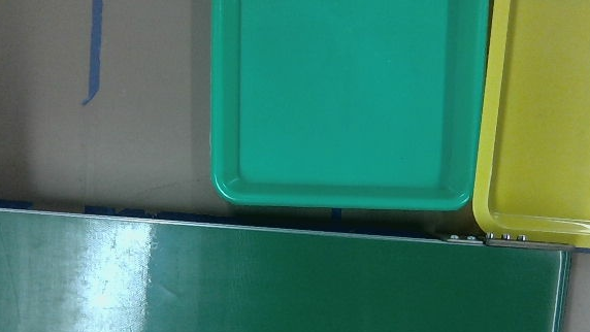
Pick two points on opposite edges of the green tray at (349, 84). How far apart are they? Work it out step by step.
Physical size ≈ 24.8 cm
Opposite edges: (212, 93), (481, 97)
Size in pixels = √((481 - 212)² + (97 - 93)²) = 269 px
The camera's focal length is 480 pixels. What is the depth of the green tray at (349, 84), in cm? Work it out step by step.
Depth = focal length · physical size / size in pixels = 480 · 24.8 / 269 = 44.3 cm
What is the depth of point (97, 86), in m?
0.464
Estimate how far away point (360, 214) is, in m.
0.480
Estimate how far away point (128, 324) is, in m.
0.423
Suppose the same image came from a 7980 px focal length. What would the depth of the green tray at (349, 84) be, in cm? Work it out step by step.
Depth = focal length · physical size / size in pixels = 7980 · 24.8 / 269 = 735.7 cm
